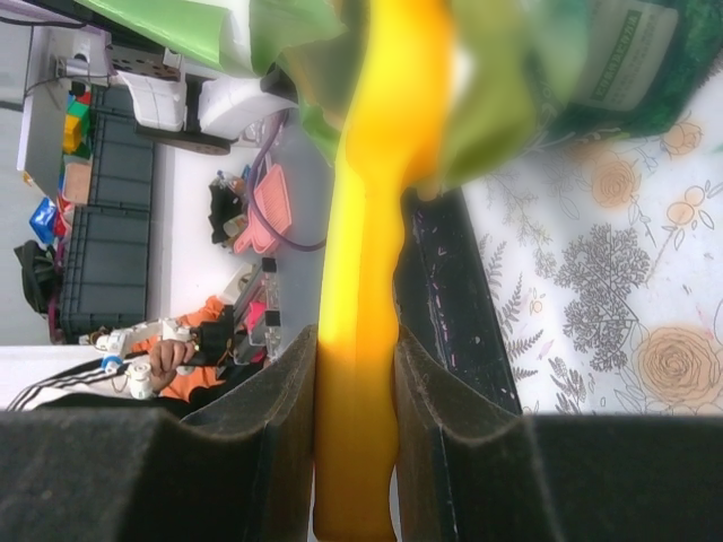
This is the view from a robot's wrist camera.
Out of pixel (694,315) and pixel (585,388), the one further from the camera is pixel (585,388).
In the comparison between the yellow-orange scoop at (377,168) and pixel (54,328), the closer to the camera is the yellow-orange scoop at (377,168).
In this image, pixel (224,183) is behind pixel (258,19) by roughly 229.6 cm.
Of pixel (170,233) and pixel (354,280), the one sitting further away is pixel (170,233).
